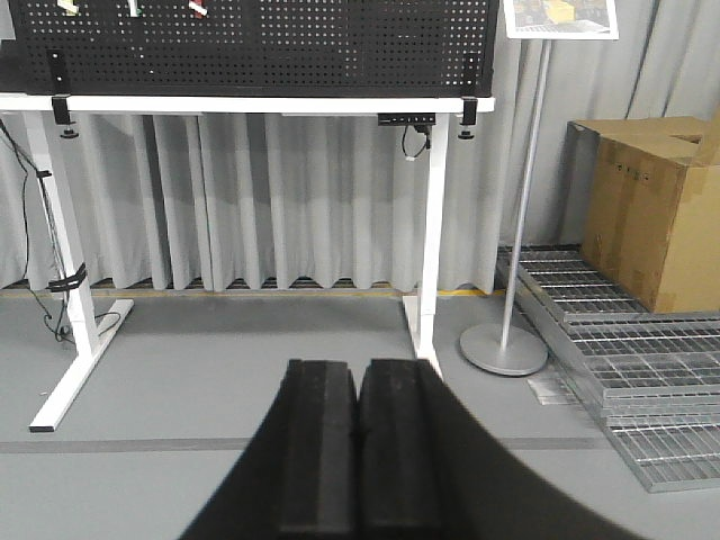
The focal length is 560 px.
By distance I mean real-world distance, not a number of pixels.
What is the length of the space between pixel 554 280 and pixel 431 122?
954 mm

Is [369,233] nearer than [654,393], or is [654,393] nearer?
[654,393]

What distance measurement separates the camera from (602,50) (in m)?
2.016

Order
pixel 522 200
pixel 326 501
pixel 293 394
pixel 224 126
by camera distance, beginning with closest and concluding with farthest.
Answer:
pixel 326 501, pixel 293 394, pixel 522 200, pixel 224 126

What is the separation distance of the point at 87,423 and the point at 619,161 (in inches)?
68.96

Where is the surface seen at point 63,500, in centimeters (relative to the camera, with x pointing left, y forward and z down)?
(66.3, 126.8, 55.7)

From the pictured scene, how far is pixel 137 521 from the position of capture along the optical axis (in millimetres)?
1214

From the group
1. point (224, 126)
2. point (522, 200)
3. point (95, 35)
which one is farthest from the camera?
point (224, 126)

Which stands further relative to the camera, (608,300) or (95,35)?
(608,300)

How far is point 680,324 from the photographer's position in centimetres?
170.0

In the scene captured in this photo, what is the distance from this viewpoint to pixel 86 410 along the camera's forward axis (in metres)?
1.557

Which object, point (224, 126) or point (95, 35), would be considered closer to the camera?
point (95, 35)

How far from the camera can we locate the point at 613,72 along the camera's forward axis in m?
2.059

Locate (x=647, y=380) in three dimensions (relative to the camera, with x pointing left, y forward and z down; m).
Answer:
(-0.785, 1.526, 0.347)

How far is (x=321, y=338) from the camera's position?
190.2 cm

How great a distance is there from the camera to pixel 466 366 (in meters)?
1.761

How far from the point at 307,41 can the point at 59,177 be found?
818 millimetres

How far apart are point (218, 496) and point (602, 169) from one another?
6.667ft

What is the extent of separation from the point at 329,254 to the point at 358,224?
0.164 m

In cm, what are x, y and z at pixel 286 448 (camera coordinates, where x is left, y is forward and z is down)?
(1.1, 8.5, 3.0)

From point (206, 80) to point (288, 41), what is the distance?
19.7cm

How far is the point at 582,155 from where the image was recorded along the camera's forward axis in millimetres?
2171

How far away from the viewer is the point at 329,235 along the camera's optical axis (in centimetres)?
208.8
